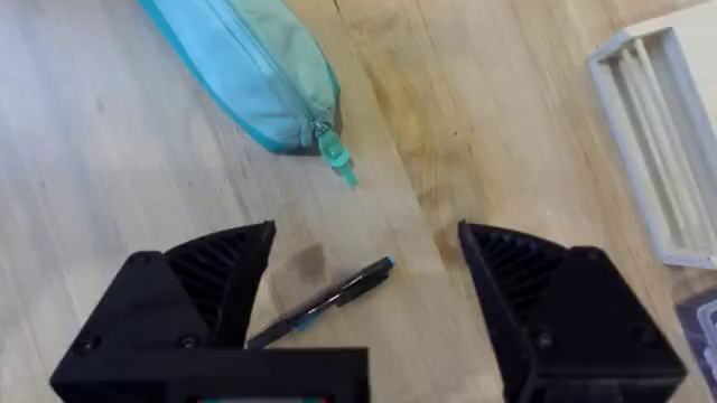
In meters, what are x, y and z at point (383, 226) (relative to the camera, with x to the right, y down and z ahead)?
(0.016, 0.026, 0.333)

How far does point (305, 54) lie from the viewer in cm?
28.3

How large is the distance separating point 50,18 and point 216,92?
169 millimetres

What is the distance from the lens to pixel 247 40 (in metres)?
0.247

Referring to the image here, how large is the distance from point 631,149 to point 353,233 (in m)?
0.237

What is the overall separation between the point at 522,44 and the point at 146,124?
12.64 inches

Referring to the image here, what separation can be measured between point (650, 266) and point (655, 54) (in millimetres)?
169

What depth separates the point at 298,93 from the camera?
0.259m

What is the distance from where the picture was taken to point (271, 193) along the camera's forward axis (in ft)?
1.091

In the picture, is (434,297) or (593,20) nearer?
(434,297)

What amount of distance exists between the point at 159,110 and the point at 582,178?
1.159 ft

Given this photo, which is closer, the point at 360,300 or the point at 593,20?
the point at 360,300

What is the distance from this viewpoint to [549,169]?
0.341 meters

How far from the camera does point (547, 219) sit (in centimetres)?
33.8

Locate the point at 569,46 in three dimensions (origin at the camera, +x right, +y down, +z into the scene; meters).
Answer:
(0.177, -0.128, 0.351)

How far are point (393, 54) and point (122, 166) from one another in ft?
0.787

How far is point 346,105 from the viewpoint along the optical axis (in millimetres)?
340

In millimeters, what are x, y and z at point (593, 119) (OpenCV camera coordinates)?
(194, -64, 346)

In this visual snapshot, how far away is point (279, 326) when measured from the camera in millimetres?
319

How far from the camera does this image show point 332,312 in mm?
326
